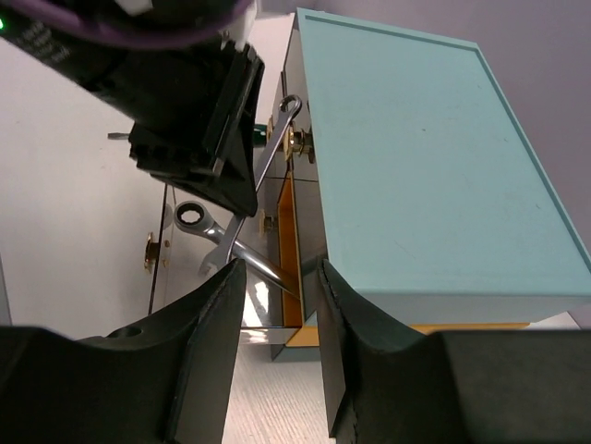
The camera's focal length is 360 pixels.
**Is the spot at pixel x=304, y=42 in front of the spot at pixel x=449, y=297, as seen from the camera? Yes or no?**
No.

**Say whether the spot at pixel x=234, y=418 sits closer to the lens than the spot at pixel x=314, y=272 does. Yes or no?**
No.

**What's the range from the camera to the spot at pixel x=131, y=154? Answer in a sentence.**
The distance between the camera and the spot at pixel x=131, y=154 comes out to 24.5cm.

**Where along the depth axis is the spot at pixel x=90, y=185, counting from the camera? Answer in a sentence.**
The spot at pixel x=90, y=185 appears at a camera distance of 48.6cm.

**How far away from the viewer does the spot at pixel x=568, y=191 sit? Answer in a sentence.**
The spot at pixel x=568, y=191 is at a depth of 51.8cm.

